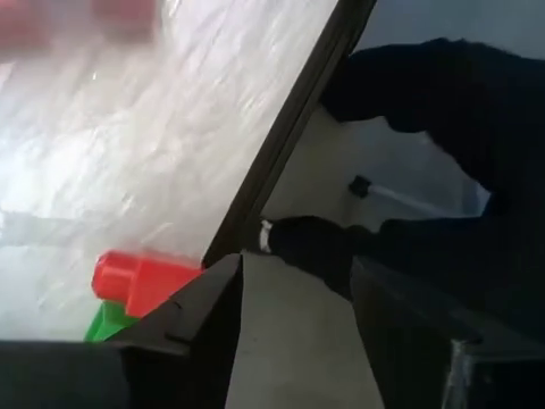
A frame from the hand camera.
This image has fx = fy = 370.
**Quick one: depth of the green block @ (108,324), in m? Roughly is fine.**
about 0.18 meters

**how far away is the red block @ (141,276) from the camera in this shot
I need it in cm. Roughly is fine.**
about 19 centimeters

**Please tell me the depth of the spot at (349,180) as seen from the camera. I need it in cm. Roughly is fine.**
about 108 centimeters

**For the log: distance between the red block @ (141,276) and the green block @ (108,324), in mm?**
about 29 millimeters

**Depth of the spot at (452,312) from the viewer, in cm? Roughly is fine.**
about 7 centimeters

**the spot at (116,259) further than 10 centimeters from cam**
yes

